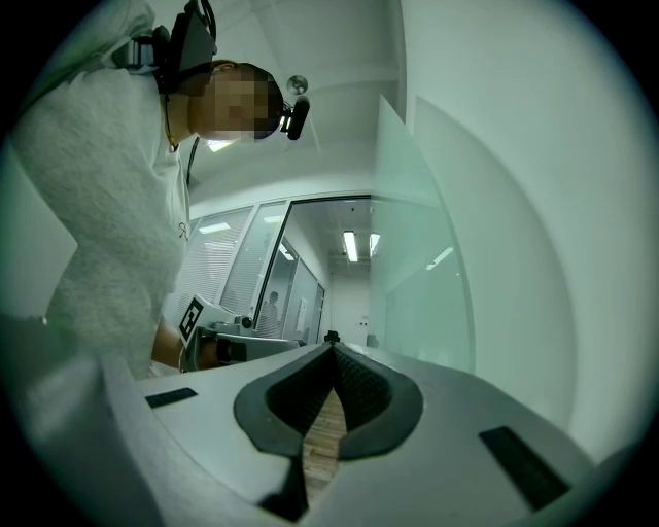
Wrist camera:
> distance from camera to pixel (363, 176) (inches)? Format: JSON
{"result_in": 59.0}
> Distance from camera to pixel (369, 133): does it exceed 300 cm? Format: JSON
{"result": false}
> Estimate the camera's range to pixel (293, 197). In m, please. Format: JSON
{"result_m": 1.587}
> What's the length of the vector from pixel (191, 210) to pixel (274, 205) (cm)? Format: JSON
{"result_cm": 223.8}
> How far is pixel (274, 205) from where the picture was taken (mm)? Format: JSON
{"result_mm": 1630}
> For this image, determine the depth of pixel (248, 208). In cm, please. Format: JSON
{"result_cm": 175.7}
